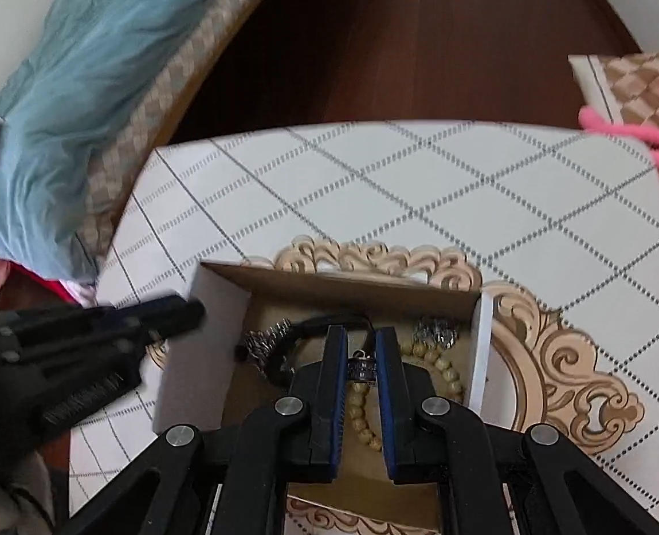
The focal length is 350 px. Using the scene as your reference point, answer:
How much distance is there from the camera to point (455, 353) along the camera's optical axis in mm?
211

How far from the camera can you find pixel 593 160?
22.0 cm

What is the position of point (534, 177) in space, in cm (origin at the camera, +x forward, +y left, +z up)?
(23.5, -15.9, 6.9)

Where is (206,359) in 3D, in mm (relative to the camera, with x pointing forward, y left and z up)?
(233, 87, -65)

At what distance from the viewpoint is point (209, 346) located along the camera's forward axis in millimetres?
235

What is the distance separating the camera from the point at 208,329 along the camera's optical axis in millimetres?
233

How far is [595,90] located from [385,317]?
62.9 cm

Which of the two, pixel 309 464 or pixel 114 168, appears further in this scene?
pixel 114 168

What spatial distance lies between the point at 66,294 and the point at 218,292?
0.437 meters

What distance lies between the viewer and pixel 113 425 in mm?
285

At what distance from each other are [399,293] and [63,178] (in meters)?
0.464

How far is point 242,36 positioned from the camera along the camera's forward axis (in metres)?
1.308

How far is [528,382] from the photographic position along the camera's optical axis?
0.192m

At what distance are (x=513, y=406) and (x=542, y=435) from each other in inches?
6.25

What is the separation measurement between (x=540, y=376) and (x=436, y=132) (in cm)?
21.2

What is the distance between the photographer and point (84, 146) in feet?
1.315

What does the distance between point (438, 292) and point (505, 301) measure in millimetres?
80

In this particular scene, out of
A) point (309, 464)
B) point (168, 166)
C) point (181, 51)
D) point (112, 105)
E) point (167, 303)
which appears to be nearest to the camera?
point (309, 464)

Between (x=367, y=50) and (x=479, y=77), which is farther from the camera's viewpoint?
(x=367, y=50)

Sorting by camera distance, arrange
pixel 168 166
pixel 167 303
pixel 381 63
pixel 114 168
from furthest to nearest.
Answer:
pixel 381 63 → pixel 114 168 → pixel 168 166 → pixel 167 303

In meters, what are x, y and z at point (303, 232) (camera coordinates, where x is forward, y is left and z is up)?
(0.286, 0.021, 0.028)

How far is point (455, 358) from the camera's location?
210 millimetres

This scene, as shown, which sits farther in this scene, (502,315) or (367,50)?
(367,50)
